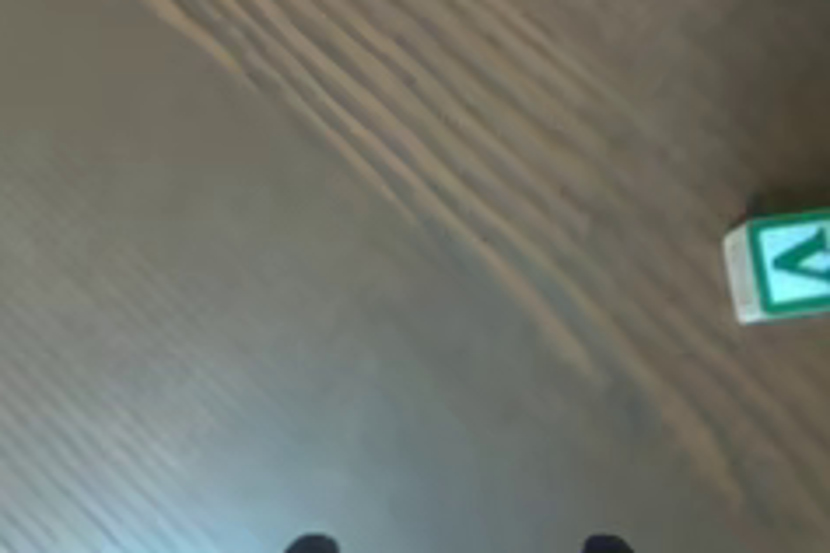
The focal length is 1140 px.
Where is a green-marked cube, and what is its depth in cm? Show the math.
Position in the image: (793, 274)
Endpoints: (783, 218), (795, 312)
Size in the image = √((795 - 783)² + (312 - 218)²) = 95 px
Actual size ≈ 2.9 cm
Distance from the camera = focal length × actual size / size in the image = 1140 × 2.9 / 95 = 34.8 cm
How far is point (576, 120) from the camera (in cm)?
38.9
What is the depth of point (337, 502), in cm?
36.9
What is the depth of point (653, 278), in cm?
38.0
